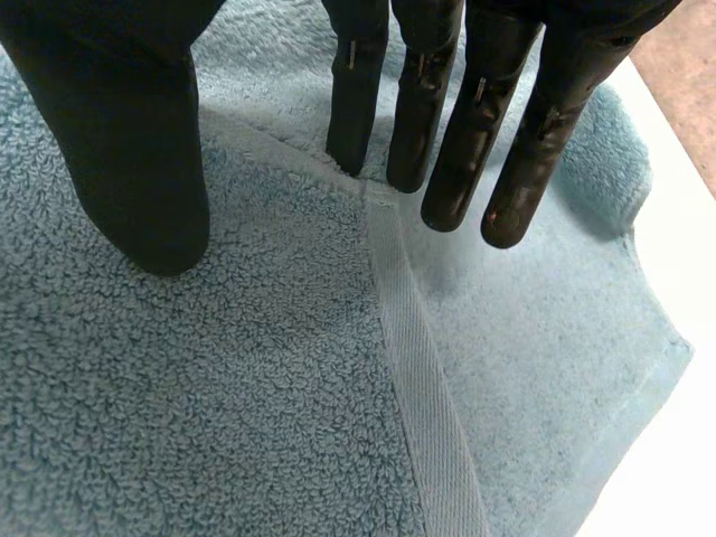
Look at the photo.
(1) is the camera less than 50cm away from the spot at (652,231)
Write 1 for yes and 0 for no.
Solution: 1
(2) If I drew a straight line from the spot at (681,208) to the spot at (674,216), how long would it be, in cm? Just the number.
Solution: 2.4
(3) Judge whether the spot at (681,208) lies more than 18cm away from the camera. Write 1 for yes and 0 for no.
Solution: 1
